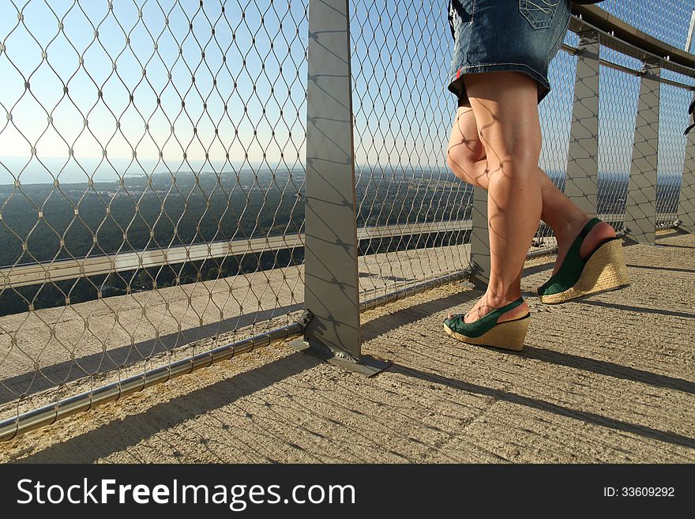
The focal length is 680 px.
Query: Work out how far the base plate of post seen at (x=343, y=359) is from the green wedge sandal seen at (x=587, y=271).
Result: 69 centimetres
Query: What is the depth value of the base plate of post seen at (x=343, y=359)?
Result: 186 centimetres
Query: how far away is the point at (x=689, y=157) from the camera in this shot
Result: 502 centimetres
Query: How much greater is the camera distance to the metal post seen at (x=645, y=160) than to the point at (x=532, y=198)?
Result: 256 centimetres
